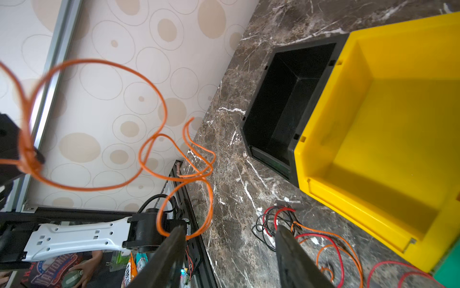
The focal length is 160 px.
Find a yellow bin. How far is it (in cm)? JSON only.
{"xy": [377, 150], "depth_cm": 19.1}
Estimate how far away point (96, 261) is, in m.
0.742
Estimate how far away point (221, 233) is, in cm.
36.3
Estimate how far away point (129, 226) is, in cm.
36.9
